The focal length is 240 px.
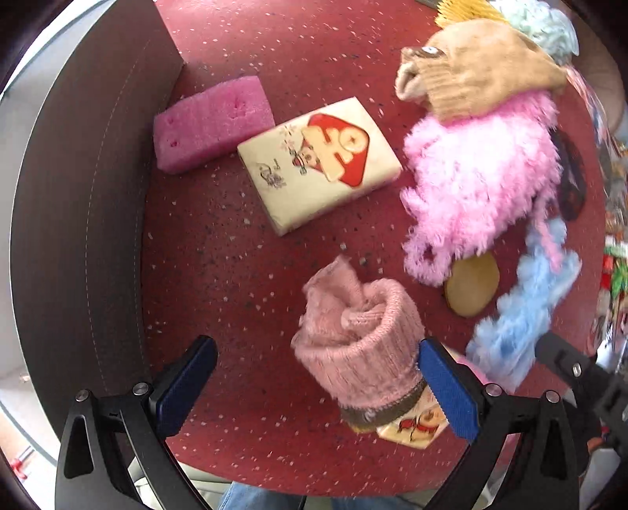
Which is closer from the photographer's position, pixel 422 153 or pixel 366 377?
pixel 366 377

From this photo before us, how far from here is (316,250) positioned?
0.429 feet

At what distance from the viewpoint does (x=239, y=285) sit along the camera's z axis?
0.422 feet

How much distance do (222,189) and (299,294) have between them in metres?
0.07

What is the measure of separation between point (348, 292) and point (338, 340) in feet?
0.08

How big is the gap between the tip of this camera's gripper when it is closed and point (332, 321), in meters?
0.03

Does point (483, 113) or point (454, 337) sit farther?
point (454, 337)

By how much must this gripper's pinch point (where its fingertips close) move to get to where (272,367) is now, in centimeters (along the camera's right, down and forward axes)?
(-2.6, 2.4, 0.3)

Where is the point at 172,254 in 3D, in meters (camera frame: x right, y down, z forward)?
(-0.084, -0.008, 0.124)

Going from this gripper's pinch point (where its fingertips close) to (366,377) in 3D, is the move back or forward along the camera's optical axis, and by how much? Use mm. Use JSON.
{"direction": "back", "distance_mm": 35}

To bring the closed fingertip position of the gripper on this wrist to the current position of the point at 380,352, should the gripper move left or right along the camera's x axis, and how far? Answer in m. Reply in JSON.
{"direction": "right", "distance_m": 0.026}

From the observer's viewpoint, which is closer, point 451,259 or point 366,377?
point 366,377

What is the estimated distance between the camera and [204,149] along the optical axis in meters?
0.10

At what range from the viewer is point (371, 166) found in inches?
4.26

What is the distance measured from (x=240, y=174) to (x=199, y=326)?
9.1 centimetres

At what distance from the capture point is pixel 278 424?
0.453ft

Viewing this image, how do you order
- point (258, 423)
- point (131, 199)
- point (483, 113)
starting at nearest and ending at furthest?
point (483, 113) → point (131, 199) → point (258, 423)

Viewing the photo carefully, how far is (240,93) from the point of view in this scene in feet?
0.33

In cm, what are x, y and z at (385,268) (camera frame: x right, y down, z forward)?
(3.9, 0.0, 13.5)

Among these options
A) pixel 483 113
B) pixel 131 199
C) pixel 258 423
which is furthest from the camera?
pixel 258 423

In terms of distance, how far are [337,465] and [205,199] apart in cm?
21.2

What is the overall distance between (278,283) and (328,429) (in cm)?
10.7

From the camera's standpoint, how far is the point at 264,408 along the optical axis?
0.445 feet

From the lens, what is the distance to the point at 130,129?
8.5 cm

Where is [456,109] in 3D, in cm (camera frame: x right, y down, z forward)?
(7.0, -8.0, 8.7)

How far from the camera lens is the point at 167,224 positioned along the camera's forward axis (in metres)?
0.12

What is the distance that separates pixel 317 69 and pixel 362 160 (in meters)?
0.08
